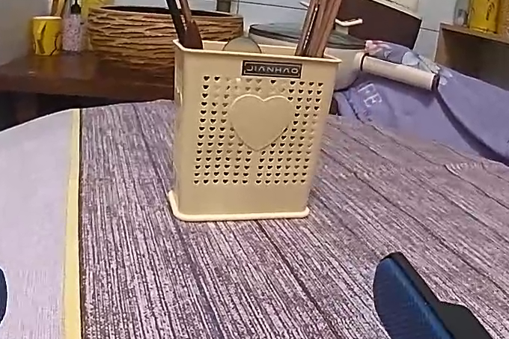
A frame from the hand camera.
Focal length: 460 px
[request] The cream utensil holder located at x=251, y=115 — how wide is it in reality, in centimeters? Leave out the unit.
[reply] 13.3
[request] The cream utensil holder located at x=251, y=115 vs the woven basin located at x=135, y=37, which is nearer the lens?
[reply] cream utensil holder
